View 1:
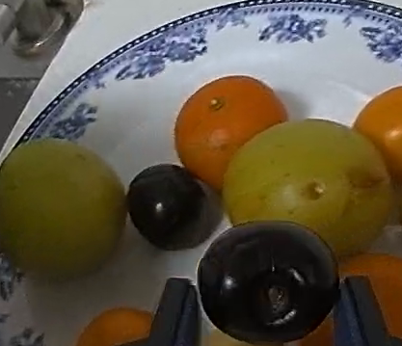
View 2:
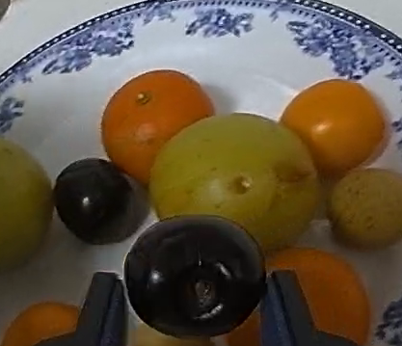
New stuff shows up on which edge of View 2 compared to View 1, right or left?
right

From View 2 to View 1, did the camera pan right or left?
left

